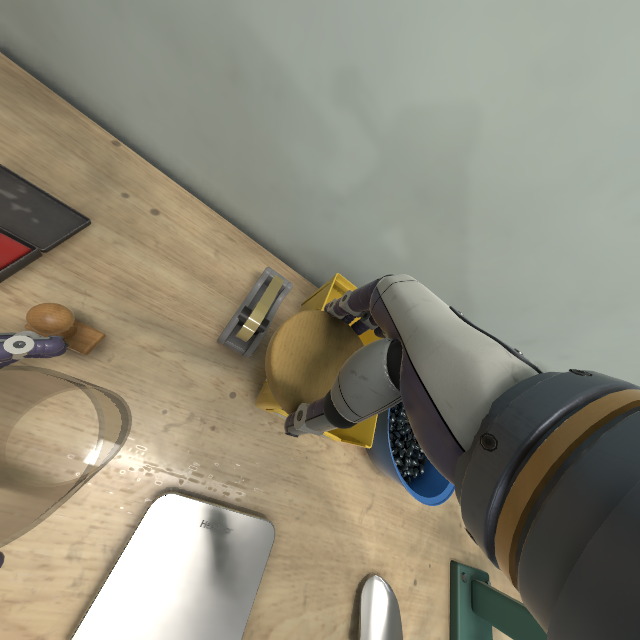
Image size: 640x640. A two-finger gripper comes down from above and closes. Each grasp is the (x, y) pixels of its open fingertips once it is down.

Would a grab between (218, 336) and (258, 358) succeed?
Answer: No

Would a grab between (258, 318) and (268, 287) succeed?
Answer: No

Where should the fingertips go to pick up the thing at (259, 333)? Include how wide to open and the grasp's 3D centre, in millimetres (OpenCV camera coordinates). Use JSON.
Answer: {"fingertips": [[239, 295], [276, 319]], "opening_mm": 72, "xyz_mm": [-103, -21, 380]}

